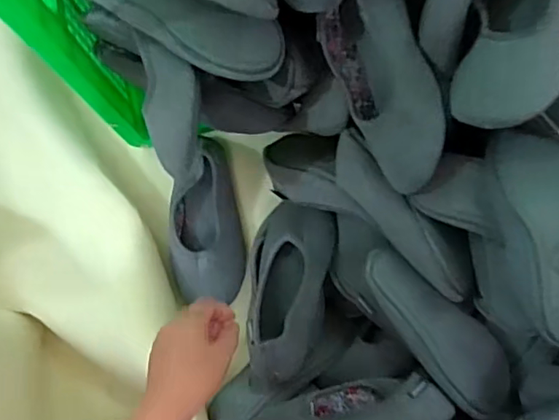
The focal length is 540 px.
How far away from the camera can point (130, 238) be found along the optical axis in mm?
733

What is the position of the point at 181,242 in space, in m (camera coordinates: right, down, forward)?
(-0.136, 0.048, 0.759)

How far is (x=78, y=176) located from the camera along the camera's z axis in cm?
77.2

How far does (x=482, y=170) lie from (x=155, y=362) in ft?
1.215

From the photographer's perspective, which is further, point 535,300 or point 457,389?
point 457,389

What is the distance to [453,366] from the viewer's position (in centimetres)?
58.8

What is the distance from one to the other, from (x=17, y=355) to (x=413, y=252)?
1.629ft

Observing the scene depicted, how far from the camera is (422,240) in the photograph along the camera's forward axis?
1.897 ft

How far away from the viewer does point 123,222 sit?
741mm

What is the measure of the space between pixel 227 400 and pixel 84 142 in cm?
41.4

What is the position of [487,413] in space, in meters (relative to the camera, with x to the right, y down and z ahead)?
(0.244, 0.238, 0.604)

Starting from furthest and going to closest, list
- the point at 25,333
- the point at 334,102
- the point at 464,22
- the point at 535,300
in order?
the point at 25,333 > the point at 334,102 > the point at 464,22 > the point at 535,300

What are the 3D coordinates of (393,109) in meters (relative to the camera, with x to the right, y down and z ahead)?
(0.114, -0.097, 0.564)

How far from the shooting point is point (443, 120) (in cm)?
53.6

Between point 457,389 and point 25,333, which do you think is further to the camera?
point 25,333

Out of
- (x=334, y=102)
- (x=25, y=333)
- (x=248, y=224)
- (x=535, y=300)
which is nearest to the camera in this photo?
(x=535, y=300)

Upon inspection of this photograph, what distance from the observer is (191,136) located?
561 mm

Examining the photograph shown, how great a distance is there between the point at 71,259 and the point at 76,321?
0.090 m

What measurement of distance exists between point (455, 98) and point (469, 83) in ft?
0.058

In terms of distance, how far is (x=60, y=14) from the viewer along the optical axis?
0.600 m

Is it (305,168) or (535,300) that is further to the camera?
(305,168)

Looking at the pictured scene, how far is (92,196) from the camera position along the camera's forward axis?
2.493 feet

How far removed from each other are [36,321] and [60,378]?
8.5 cm
